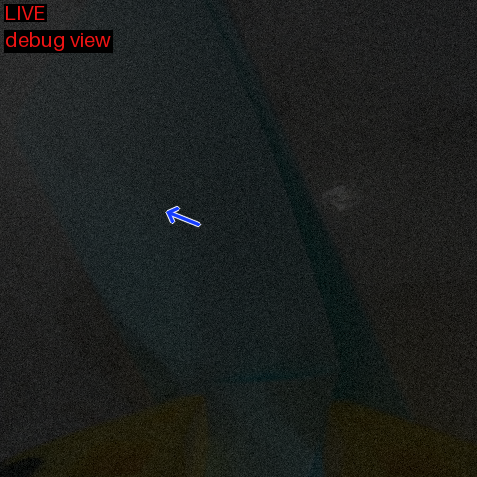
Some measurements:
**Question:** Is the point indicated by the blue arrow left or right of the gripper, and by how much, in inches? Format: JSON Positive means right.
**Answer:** {"right_in": -1.0}

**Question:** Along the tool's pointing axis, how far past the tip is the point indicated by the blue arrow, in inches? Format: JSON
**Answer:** {"answer_in": 1.5}

